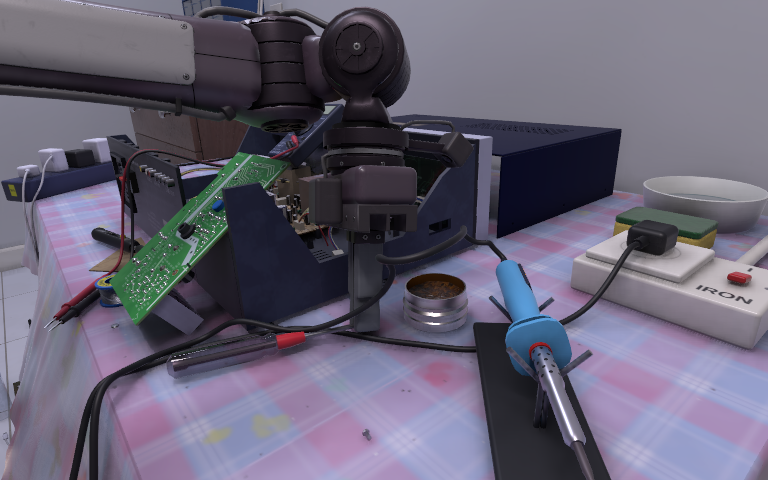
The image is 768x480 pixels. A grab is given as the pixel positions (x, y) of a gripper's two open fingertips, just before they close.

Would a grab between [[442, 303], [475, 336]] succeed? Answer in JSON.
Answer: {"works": true}

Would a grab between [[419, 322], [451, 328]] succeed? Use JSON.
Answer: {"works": false, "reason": "finger_hits_object"}

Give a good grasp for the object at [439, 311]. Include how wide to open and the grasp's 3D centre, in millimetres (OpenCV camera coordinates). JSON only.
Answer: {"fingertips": [[389, 313], [480, 319]], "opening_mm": 80, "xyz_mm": [44, 67, 402]}

